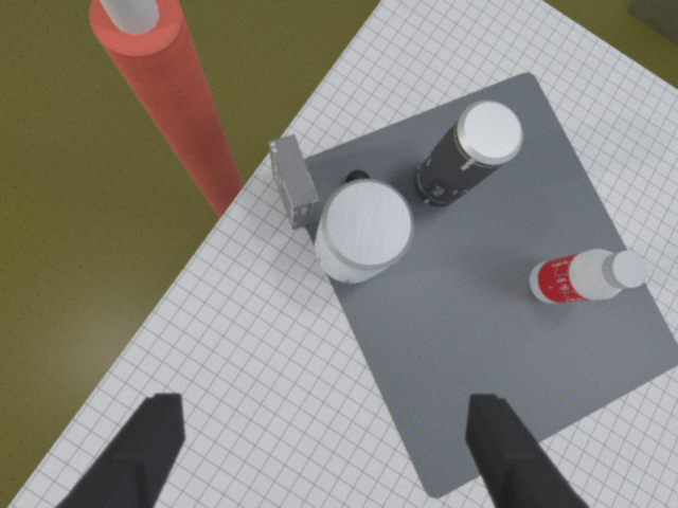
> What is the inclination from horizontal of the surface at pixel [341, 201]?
1 deg
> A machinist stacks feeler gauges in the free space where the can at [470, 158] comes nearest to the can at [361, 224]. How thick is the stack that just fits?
0.053 meters
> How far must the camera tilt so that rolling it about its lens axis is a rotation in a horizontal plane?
11 deg
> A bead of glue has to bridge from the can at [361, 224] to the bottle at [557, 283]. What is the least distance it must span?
0.156 meters
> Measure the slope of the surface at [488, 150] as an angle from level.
1 deg
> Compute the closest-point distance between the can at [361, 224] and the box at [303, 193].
0.008 meters
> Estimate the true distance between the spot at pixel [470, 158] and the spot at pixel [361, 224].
0.099 meters
